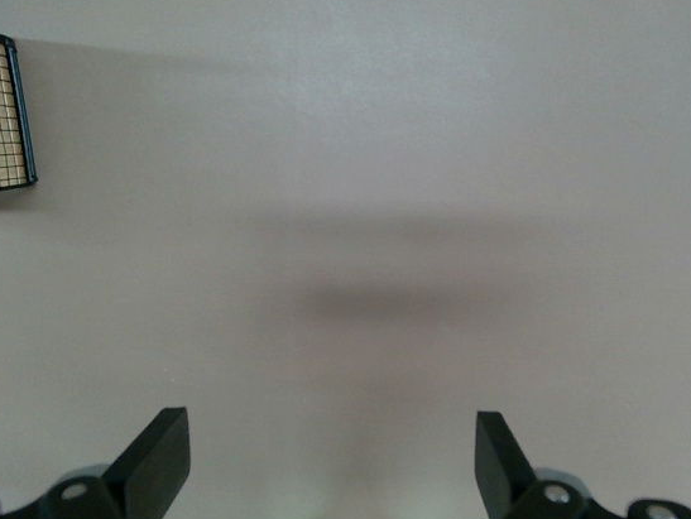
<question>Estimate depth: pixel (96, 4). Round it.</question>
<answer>52 cm</answer>
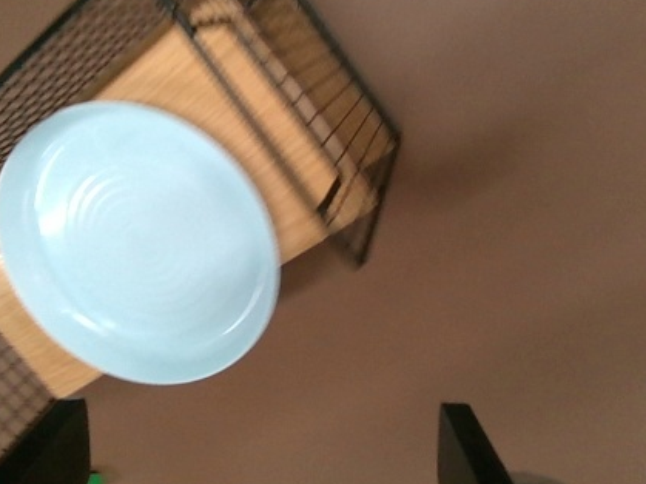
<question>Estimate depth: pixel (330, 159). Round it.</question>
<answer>32 cm</answer>
